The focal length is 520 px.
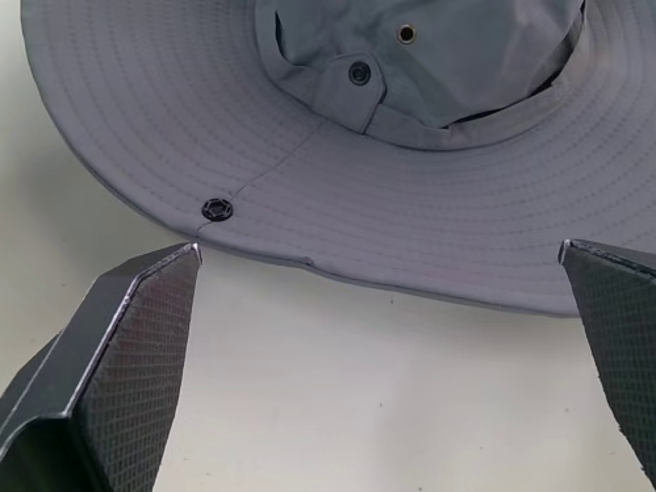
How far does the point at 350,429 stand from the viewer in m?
0.160

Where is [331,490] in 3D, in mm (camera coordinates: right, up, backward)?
(1, -71, -153)

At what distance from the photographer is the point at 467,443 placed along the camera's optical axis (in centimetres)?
16.0

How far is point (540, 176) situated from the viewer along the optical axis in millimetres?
174

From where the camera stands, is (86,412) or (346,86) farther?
(346,86)

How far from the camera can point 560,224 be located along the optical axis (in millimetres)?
165

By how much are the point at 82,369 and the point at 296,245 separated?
8.6 centimetres

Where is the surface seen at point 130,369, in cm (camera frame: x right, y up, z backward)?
(-2.6, -1.6, -6.7)

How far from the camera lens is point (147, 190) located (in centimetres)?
15.0

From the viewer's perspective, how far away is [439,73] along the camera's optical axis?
0.515 ft

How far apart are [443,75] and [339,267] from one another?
69mm

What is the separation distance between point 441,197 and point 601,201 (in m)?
0.051

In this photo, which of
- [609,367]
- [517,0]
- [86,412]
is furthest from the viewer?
[517,0]

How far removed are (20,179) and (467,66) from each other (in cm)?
16.5

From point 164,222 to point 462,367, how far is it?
0.103 m

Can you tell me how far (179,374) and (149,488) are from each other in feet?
0.061

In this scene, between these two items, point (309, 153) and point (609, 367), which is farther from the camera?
point (309, 153)

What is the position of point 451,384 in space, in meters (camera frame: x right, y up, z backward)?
(0.039, -0.044, -0.167)

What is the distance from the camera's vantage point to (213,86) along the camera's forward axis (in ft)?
0.591

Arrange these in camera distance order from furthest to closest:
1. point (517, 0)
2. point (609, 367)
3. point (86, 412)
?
point (517, 0) > point (609, 367) > point (86, 412)

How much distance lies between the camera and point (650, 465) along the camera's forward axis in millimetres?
77

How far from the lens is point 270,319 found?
171mm

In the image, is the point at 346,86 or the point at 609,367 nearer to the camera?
the point at 609,367
